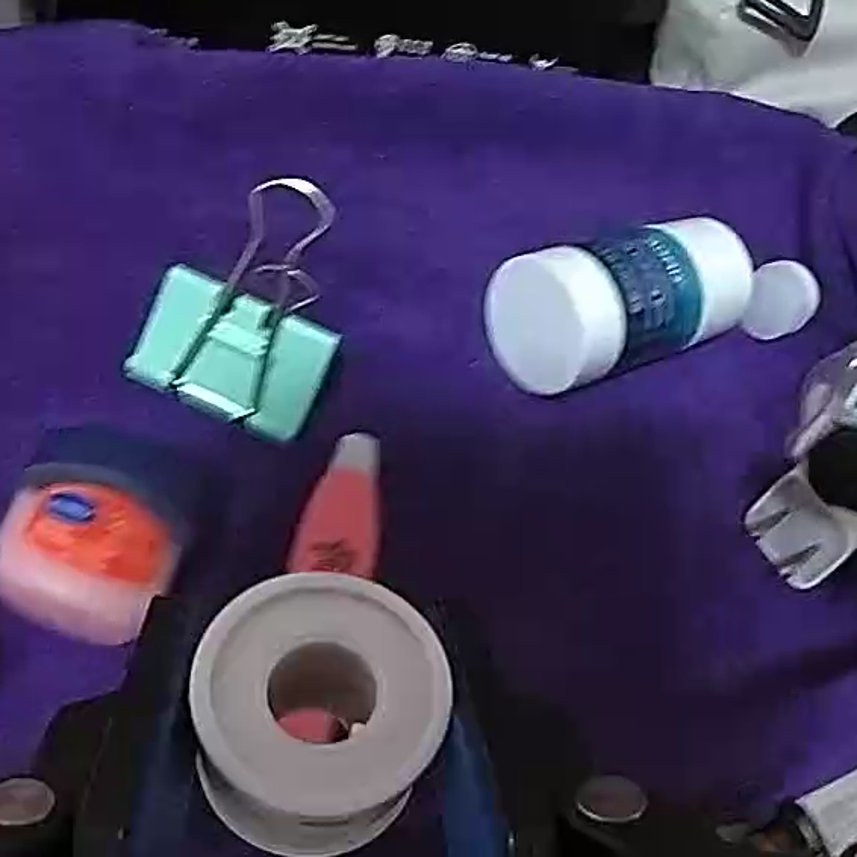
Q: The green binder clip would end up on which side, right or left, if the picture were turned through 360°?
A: left
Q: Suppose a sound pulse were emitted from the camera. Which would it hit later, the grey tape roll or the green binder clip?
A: the green binder clip
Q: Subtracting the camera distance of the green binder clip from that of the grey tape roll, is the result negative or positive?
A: negative
